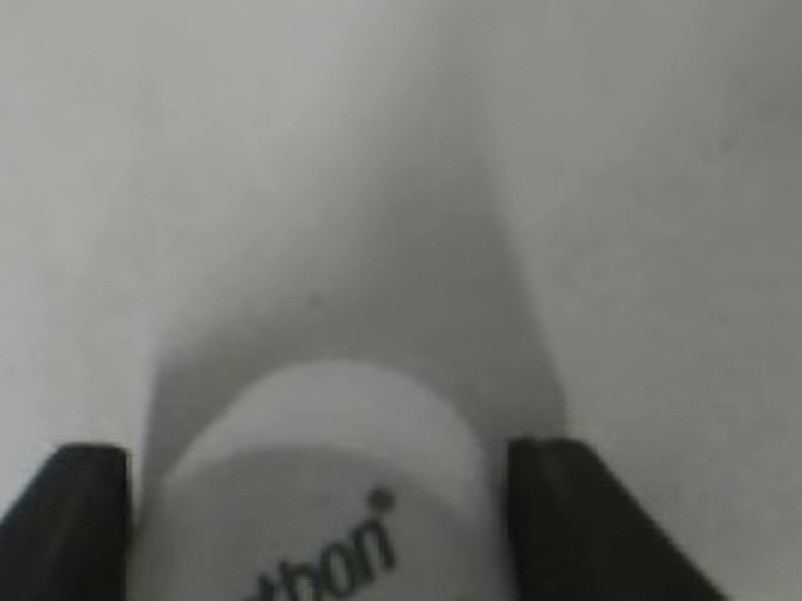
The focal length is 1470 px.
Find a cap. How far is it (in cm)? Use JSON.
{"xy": [319, 587], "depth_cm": 10.8}
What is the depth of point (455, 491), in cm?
10.7
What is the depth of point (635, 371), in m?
0.11
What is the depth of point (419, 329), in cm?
11.6
